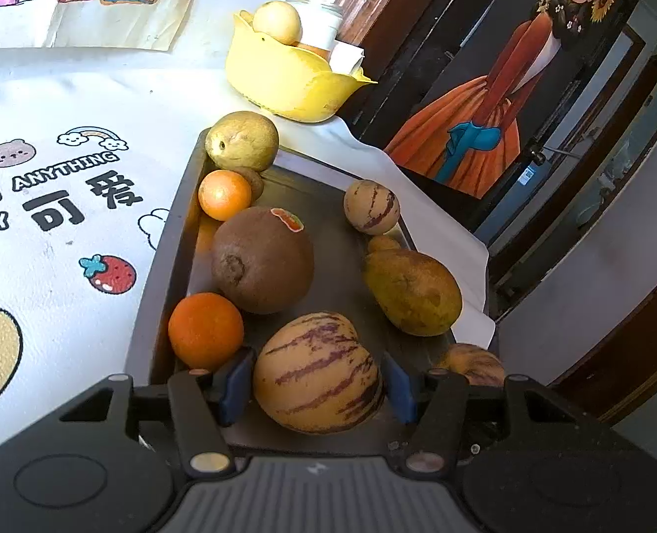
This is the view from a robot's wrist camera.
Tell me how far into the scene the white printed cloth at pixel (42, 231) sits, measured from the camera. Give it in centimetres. Its depth is about 14.9 centimetres.
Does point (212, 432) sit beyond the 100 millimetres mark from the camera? no
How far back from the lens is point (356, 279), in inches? Its depth is about 10.6 inches.
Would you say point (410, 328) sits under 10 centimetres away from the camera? no
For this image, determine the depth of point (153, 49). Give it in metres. 0.356 metres.
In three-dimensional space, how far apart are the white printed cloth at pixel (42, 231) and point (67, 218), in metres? Looks like 0.019 metres.
